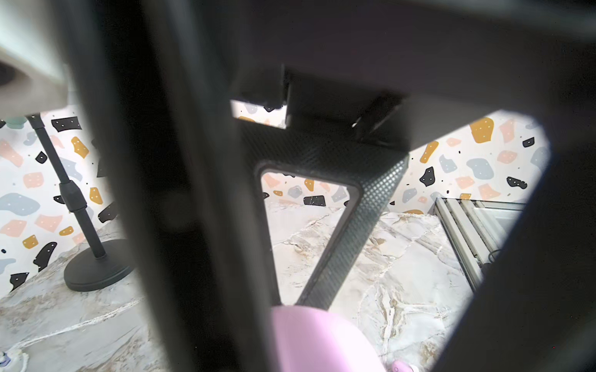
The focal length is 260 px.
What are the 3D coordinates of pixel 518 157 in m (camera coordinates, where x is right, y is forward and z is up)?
(0.457, 0.570, 0.052)

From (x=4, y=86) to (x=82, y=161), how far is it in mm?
598

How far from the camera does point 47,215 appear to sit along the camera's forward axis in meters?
0.456

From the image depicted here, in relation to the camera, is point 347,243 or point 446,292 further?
point 446,292

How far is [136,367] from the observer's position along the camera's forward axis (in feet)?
0.911

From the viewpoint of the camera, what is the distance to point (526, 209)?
33mm

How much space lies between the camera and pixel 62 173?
35.8cm

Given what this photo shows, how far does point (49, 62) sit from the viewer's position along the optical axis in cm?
6.5

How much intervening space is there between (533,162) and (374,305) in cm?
47.6

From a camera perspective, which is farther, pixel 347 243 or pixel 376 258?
pixel 376 258

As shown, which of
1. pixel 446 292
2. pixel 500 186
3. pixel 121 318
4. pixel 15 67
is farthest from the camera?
pixel 500 186

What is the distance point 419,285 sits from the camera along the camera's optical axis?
15.42 inches

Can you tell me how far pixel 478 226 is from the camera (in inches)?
20.67

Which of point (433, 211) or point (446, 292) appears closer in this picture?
point (446, 292)

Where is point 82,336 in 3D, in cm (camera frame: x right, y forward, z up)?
(-28.8, 31.2, -18.7)

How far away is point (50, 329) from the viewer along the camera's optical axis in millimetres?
321

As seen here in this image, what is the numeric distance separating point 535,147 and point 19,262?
99.3cm

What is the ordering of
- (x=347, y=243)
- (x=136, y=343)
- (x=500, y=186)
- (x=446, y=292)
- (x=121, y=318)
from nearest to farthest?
(x=347, y=243) → (x=136, y=343) → (x=121, y=318) → (x=446, y=292) → (x=500, y=186)

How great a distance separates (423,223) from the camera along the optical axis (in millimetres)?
535

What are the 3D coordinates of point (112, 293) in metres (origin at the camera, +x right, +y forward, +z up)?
(-0.292, 0.377, -0.158)

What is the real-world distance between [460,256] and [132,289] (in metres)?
0.546

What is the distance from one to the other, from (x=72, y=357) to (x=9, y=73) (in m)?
0.380

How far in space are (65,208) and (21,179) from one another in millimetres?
87
